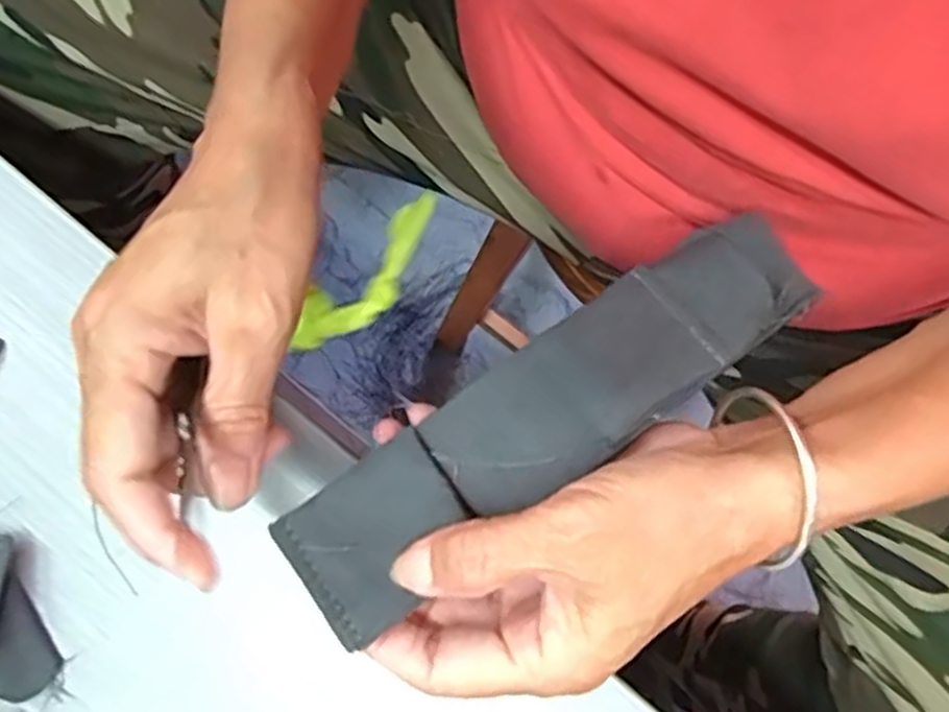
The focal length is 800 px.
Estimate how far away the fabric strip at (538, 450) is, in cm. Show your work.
Edge pixels: (307, 589), (777, 235)
Actual size ≈ 19.0 cm
Size in pixels = sqrt((777 - 307)^2 + (589 - 235)^2) = 588 px
Depth = focal length * actual size / size in pixels = 800 * 19.0 / 588 = 25.9 cm
